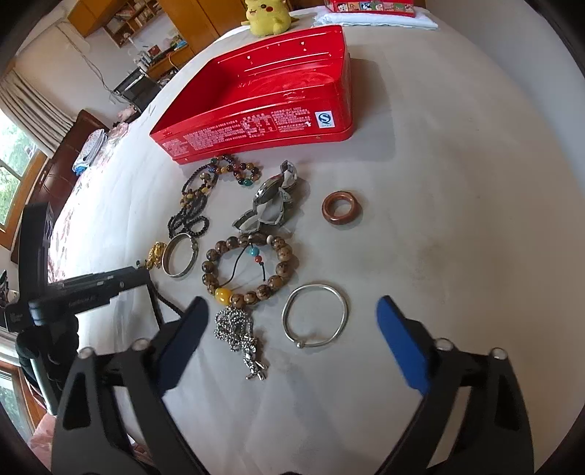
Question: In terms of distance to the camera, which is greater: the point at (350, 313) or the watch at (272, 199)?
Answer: The watch at (272, 199) is farther.

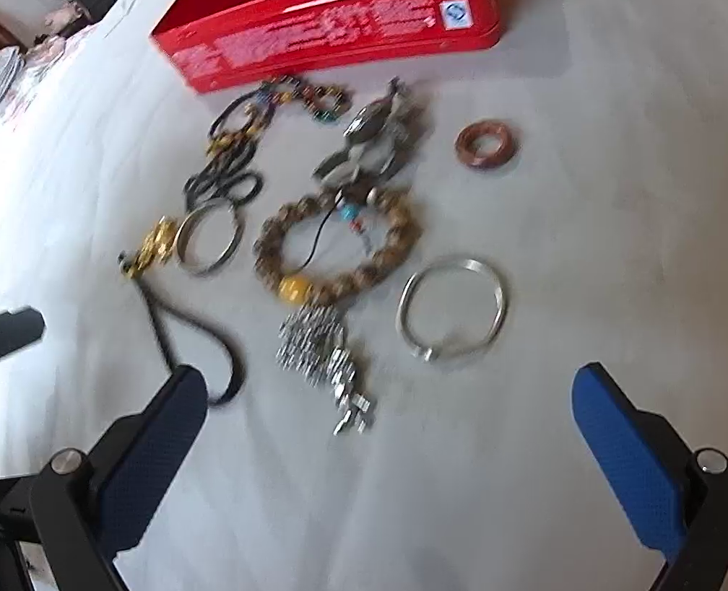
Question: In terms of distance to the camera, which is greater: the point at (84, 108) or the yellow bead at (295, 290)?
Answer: The point at (84, 108) is farther.

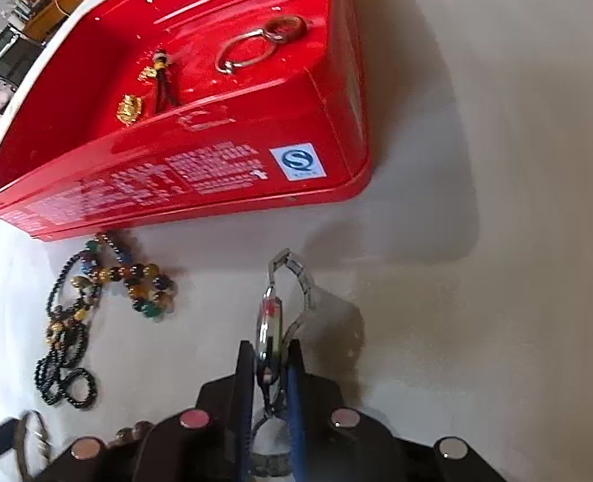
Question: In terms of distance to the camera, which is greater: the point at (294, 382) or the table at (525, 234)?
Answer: The table at (525, 234) is farther.

